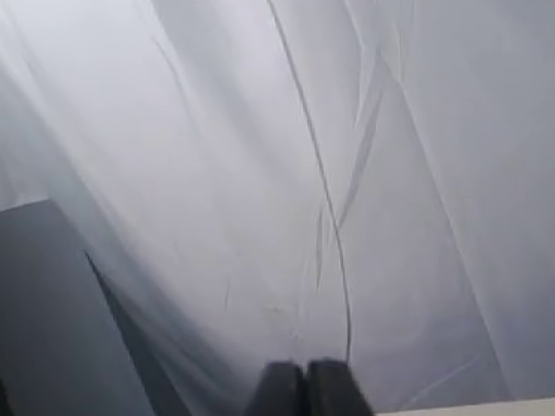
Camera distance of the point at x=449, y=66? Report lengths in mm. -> 818 mm or so.
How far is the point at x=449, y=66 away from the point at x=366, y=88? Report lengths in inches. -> Close to 4.1 in.
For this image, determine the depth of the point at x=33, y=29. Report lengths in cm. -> It's about 107.0 cm away.
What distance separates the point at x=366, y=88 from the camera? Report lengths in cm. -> 87.3 cm, roughly.
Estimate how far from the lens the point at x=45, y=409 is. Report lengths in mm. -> It's 1723 mm away.
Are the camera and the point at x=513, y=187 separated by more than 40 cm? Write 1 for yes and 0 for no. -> 1
